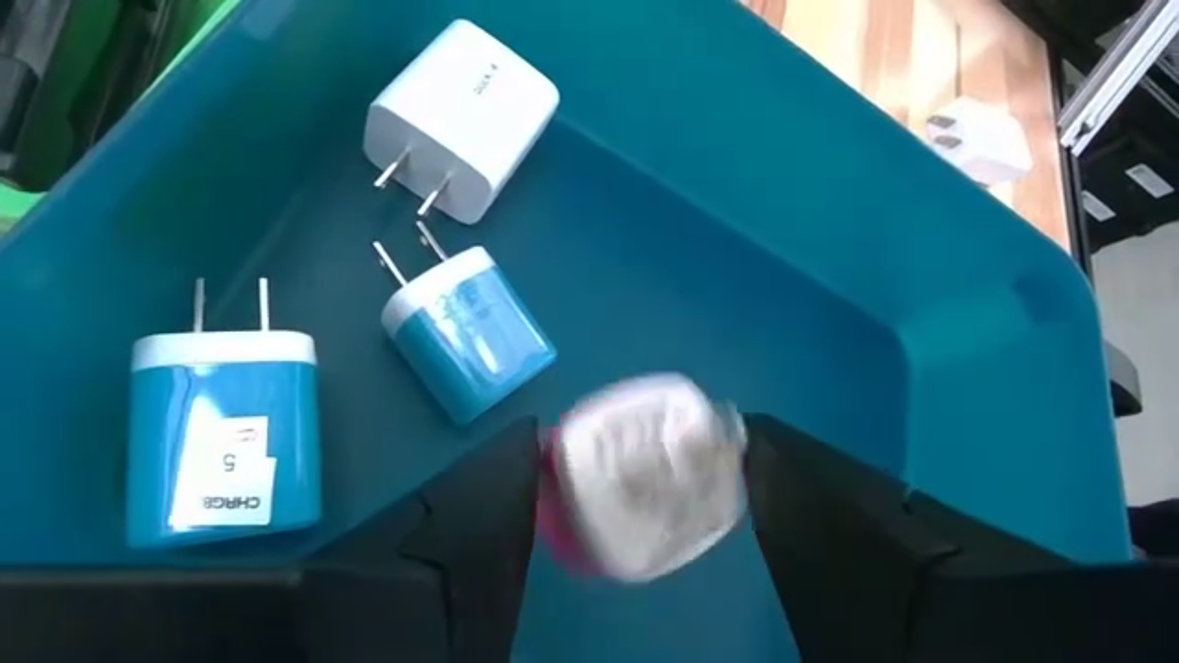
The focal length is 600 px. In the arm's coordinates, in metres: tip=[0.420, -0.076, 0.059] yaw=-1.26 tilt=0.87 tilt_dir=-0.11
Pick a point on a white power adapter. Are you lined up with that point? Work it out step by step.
White power adapter: pixel (461, 113)
Going straight down, the gripper lands at: (648, 441)
Offset right in the image ≈ -0.036 m
Offset up in the image ≈ 0.091 m
Image right, in the arm's axes = (cos(yaw), sin(yaw)) = (cos(-1.26), sin(-1.26)) = (0.306, -0.952)
Image up, in the arm's axes = (-sin(yaw), cos(yaw)) = (0.952, 0.306)
Move = offset right × image right + offset up × image up = -0.036 × (0.306, -0.952) + 0.091 × (0.952, 0.306) = (0.076, 0.062) m
Goal = tip + move = (0.420, -0.076) + (0.076, 0.062) = (0.496, -0.014) m
Distance to move = √(0.076² + 0.062²) = 0.098 m
Lined up (within 0.02 m)? 0.098 ≥ 0.02, so no
